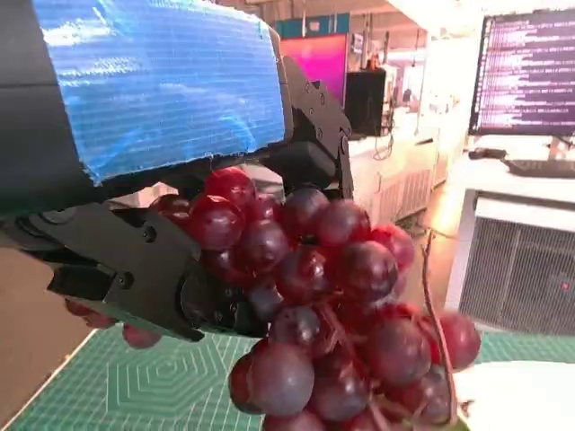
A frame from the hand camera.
Of the spot at x=162, y=340 and the spot at x=499, y=89, the more remote from the camera is the spot at x=499, y=89.
In this image, the depth of the spot at x=525, y=115 is roughly 108.1 cm.
Between the spot at x=473, y=174 and the spot at x=135, y=395, the greater distance from the camera belongs to the spot at x=473, y=174.
The camera is separated from the spot at x=468, y=251 by 141.7 cm.
Looking through the camera, the spot at x=397, y=218 is about 288.8 cm away.
